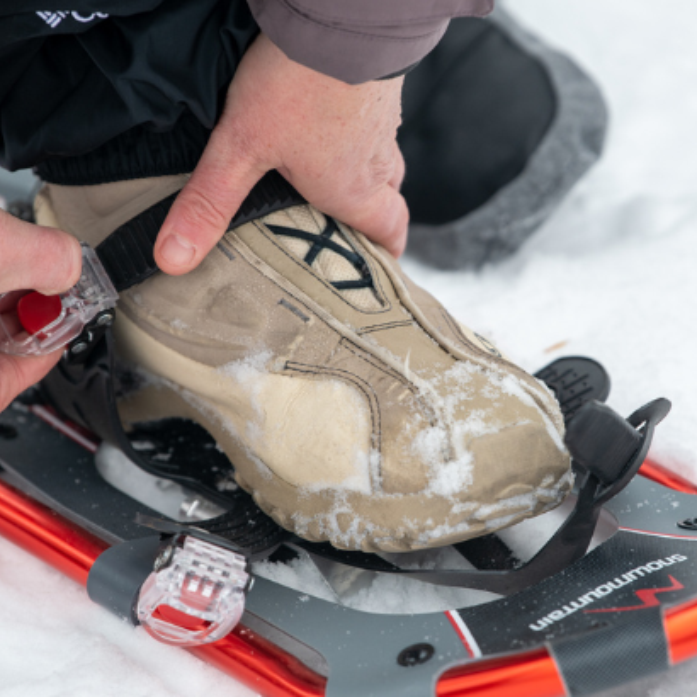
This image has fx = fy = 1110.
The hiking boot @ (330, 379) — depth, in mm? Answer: around 482 millimeters
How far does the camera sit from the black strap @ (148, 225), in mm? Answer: around 507 millimeters
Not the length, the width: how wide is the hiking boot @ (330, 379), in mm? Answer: around 120 millimeters
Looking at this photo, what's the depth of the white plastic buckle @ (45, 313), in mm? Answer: around 501 millimeters
